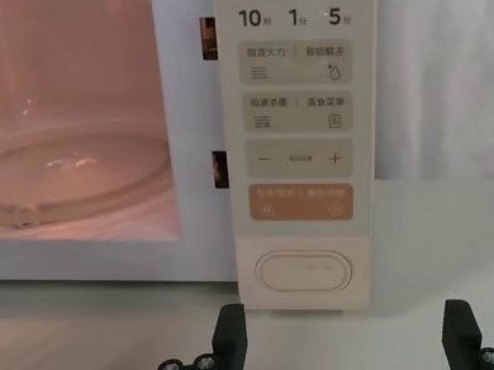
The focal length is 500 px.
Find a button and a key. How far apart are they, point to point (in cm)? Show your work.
Button: pixel (303, 271), depth ≈ 29.6 cm
Key: pixel (299, 203), depth ≈ 28.0 cm
Difference across the image ≈ 4.2 cm
Depth difference = 29.6 - 28.0 = 1.6 cm
Total distance = √(difference across the image² + depth difference²) = √(4.2² + 1.6²) = 4.5 cm
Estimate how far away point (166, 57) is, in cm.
26.9
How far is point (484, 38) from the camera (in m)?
0.555
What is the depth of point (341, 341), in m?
0.300
